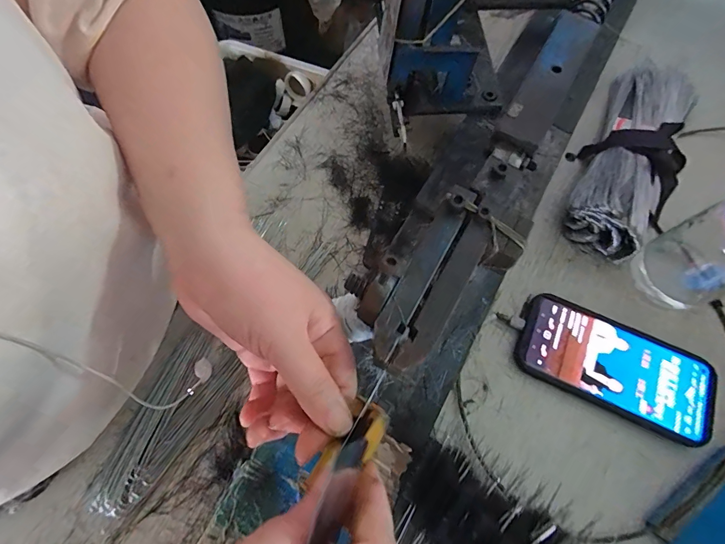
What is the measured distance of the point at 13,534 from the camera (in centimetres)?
28.8

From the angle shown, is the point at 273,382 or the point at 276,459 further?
the point at 276,459

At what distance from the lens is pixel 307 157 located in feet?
1.38

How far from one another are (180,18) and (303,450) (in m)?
0.27

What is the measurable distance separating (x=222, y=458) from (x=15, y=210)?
24.1cm

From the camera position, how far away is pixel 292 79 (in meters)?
0.80

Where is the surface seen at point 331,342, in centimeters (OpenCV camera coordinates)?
(-1.7, 3.8, 20.2)

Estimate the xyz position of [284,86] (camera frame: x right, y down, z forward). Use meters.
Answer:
(-0.170, -0.405, 0.818)

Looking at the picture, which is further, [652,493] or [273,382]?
[652,493]

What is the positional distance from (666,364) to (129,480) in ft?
1.51

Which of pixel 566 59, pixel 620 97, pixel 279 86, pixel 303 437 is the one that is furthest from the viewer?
pixel 279 86

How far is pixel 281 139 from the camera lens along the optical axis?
430mm

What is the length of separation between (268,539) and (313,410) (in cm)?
5.7

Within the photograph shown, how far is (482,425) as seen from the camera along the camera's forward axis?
318 millimetres

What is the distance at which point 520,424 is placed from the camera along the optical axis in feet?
1.05

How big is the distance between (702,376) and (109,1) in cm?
51.3

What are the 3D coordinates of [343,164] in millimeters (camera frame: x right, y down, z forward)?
(-21, -120, 417)

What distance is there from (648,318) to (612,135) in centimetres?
19.4

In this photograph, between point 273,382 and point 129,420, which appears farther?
point 129,420

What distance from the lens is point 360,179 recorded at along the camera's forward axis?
1.344ft

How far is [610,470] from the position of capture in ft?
1.00

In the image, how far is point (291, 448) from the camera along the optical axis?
10.65 inches

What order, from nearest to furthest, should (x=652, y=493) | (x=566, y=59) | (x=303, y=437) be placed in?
(x=303, y=437), (x=566, y=59), (x=652, y=493)
